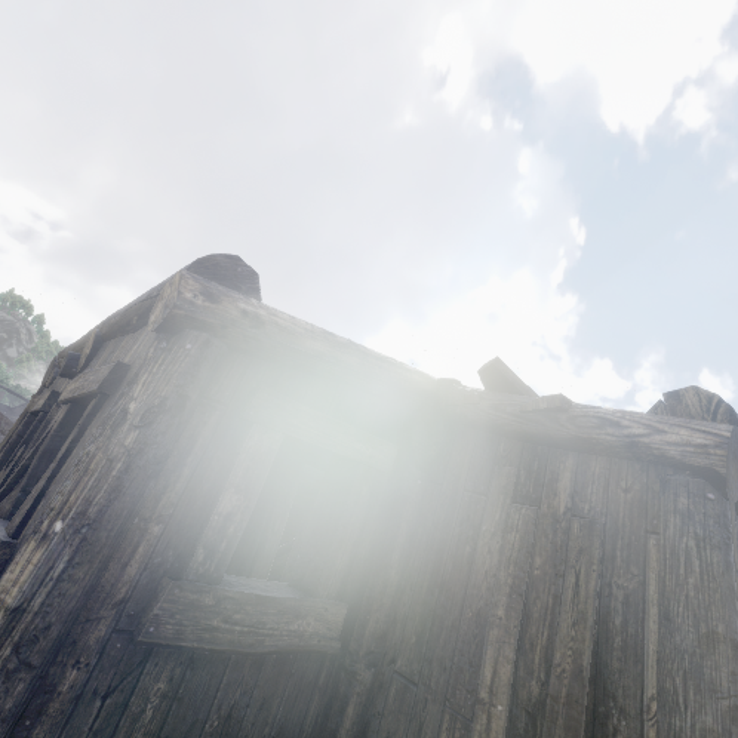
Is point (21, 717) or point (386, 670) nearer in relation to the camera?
point (21, 717)

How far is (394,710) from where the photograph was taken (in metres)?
3.10

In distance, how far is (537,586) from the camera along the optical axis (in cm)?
286

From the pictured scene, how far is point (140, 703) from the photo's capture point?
253 centimetres

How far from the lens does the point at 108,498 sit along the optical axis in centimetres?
252

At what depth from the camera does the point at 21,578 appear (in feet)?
7.67

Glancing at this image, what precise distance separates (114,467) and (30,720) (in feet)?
3.78

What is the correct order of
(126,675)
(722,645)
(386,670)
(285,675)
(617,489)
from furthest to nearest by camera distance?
(386,670)
(285,675)
(617,489)
(126,675)
(722,645)

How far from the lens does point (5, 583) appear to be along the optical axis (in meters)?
2.35

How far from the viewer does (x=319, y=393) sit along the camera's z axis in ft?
11.7

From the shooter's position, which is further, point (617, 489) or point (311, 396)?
point (311, 396)

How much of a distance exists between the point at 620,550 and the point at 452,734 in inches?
58.9

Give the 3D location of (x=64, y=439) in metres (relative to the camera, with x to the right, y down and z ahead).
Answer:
(-2.30, 0.55, 3.82)

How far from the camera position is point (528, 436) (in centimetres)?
349

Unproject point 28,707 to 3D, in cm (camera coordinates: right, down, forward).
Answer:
(-153, 155, 226)

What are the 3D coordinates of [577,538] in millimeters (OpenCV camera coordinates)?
(1301, 1066, 2824)

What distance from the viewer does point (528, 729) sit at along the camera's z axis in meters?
2.49

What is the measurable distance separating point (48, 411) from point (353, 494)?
3351mm

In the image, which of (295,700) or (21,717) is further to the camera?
(295,700)

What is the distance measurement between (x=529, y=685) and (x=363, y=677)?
127 cm

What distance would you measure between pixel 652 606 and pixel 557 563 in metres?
0.58

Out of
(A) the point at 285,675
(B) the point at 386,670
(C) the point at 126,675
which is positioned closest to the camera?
(C) the point at 126,675

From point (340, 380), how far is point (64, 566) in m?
1.98
